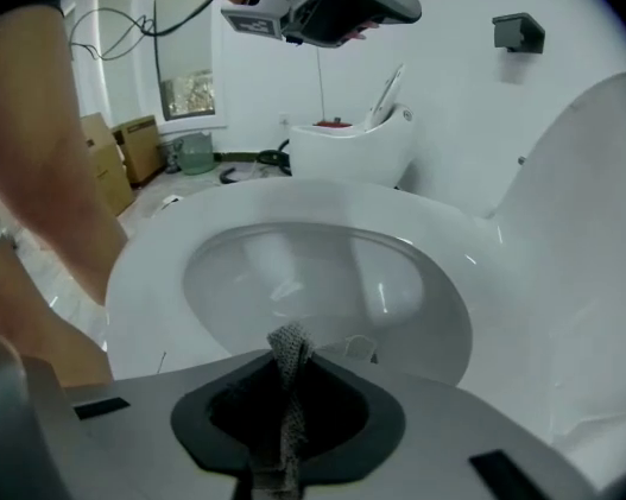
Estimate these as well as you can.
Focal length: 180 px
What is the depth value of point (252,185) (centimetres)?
Roughly 24.2 centimetres.
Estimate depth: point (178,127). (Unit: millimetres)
Roughly 1390 millimetres.
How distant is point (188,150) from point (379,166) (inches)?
Roughly 60.3 inches.
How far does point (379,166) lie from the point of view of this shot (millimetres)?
Roughly 867 millimetres.
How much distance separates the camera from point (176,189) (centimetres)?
Roughly 115.3 centimetres.
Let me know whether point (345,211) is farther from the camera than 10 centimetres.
Yes.
